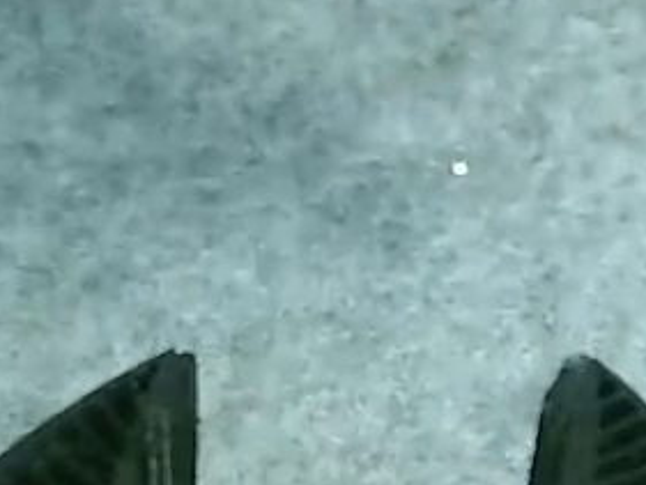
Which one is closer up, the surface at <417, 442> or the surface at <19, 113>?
The surface at <19, 113> is closer.

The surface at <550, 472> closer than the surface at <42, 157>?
yes

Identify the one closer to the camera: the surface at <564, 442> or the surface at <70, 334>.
The surface at <564, 442>, I think.

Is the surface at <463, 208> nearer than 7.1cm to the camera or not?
no

